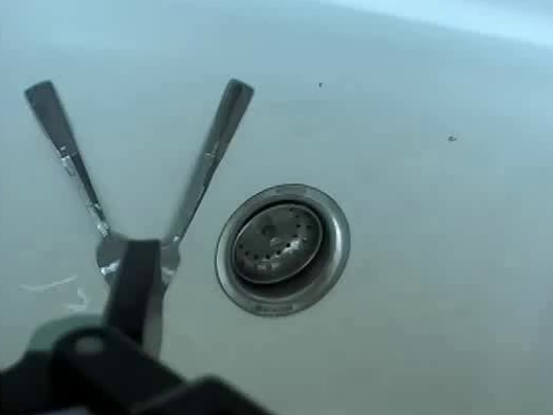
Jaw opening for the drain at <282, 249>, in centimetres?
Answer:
It's about 11.4 centimetres across.
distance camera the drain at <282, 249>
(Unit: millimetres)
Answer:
Roughly 623 millimetres from the viewpoint.
